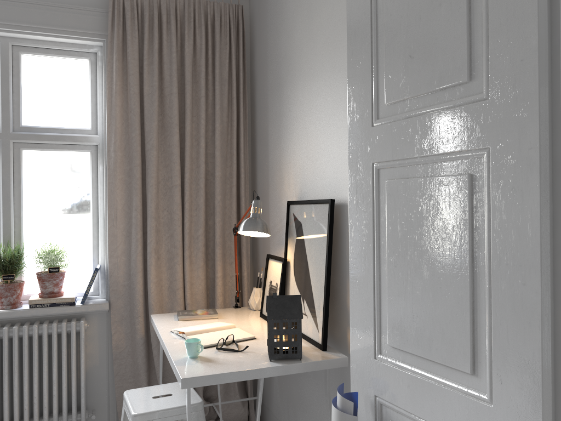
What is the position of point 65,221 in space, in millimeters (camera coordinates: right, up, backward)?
(-1287, -74, -2907)

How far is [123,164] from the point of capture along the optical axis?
2.82 m

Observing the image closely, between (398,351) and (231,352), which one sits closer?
(398,351)

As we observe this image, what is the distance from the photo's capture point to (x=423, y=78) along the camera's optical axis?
1314 mm

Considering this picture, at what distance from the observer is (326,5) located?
2114 millimetres

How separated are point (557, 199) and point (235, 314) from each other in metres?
1.92

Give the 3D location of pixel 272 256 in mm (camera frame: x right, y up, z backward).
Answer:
(-41, -249, -2524)

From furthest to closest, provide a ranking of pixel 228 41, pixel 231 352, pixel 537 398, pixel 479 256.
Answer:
pixel 228 41
pixel 231 352
pixel 479 256
pixel 537 398

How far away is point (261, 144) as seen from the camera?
299cm

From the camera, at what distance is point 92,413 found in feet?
9.18

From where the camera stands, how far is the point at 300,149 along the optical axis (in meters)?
2.40

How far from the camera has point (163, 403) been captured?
2074 mm

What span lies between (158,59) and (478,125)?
2241 mm

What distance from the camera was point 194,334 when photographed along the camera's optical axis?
2.18 m

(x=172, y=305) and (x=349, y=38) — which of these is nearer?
(x=349, y=38)

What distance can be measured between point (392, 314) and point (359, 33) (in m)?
0.88

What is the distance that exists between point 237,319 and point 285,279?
357 mm

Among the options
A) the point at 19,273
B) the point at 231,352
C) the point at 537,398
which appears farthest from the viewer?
the point at 19,273

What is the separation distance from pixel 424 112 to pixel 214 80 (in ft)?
6.46

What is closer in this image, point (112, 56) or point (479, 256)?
point (479, 256)

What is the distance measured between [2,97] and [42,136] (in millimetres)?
293

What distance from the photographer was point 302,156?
7.82ft

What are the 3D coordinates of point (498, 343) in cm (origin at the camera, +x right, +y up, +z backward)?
(50, -31, -112)
